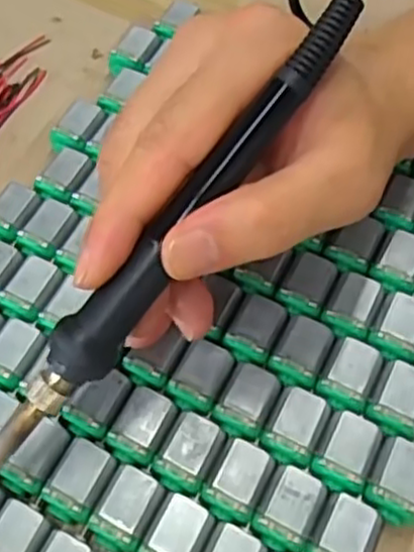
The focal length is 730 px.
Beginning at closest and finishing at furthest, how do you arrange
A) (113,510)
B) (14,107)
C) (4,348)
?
(113,510) → (4,348) → (14,107)

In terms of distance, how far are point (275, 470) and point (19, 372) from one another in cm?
10.0

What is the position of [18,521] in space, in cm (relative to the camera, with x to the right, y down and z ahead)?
(-6.4, 8.3, 25.1)

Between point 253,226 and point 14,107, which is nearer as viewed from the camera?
point 253,226

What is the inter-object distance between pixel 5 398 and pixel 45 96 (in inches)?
6.32

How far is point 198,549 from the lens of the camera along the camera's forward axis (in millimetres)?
249

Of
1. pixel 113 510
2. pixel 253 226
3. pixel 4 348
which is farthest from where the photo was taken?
pixel 4 348

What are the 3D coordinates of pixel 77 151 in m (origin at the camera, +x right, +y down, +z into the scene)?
(-0.059, -0.056, 0.324)

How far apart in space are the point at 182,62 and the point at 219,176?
0.148ft

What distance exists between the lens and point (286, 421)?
268 millimetres

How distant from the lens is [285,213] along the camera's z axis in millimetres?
214

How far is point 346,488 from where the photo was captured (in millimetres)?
260

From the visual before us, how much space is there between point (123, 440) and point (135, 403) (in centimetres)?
1.5

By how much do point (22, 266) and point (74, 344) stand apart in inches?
3.34

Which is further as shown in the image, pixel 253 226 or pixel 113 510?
pixel 113 510

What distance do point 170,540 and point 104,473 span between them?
32mm

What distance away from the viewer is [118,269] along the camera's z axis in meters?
0.219

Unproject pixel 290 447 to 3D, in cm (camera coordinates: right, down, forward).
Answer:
(2.9, 6.0, 26.3)

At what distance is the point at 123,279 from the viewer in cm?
22.0

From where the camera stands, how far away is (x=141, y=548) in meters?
0.248

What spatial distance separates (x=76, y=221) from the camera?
31.0 cm

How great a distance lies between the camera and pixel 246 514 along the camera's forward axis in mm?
254

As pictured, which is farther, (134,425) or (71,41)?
(71,41)
